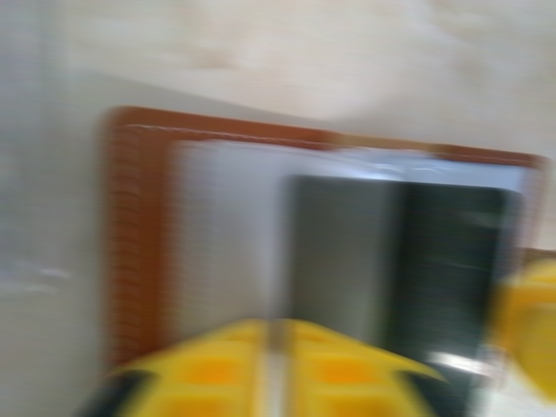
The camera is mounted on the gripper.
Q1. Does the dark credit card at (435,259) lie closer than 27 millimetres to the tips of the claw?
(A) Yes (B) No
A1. (B)

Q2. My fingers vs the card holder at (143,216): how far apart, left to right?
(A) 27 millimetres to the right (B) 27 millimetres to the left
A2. (B)

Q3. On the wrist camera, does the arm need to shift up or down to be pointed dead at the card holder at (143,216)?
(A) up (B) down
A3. (A)

